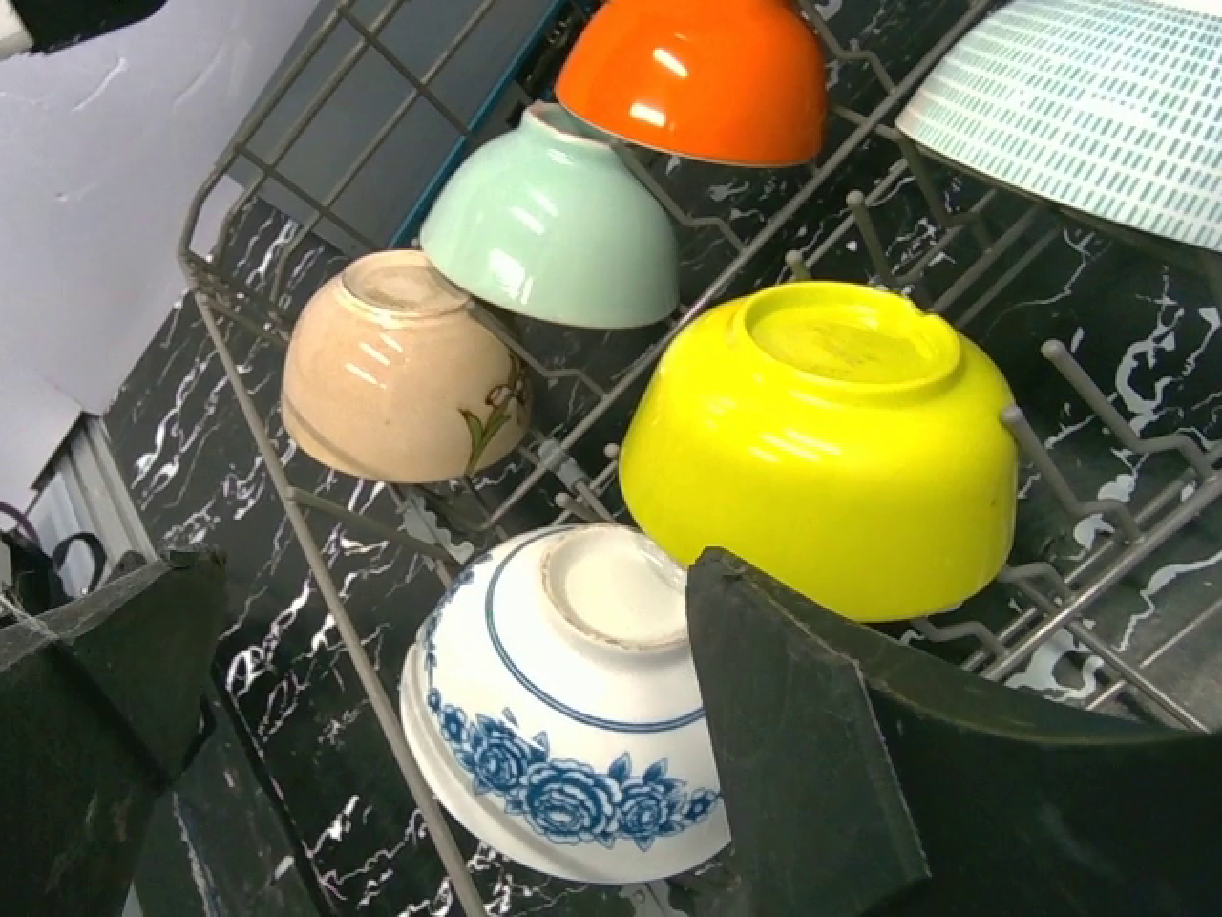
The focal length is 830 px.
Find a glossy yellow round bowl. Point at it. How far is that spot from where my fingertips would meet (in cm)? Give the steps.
Where the fingertips would meet: at (448, 565), depth ≈ 14.9 cm
Glossy yellow round bowl: at (820, 459), depth ≈ 20.0 cm
Ahead = object depth − fingertip depth = 20.0 − 14.9 = 5.1 cm
Right of the fingertips ≈ 8.7 cm
Down from the fingertips ≈ -1.9 cm
Total distance = √(ahead² + right² + down²) = √(5.1² + 8.7² + (-1.9)²) = 10.3 cm
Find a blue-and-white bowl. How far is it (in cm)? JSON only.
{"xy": [548, 686], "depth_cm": 21.8}
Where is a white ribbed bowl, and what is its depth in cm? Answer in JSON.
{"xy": [1117, 104], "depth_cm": 18.0}
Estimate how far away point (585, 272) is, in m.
0.328
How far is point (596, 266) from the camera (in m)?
0.329
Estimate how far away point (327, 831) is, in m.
0.443
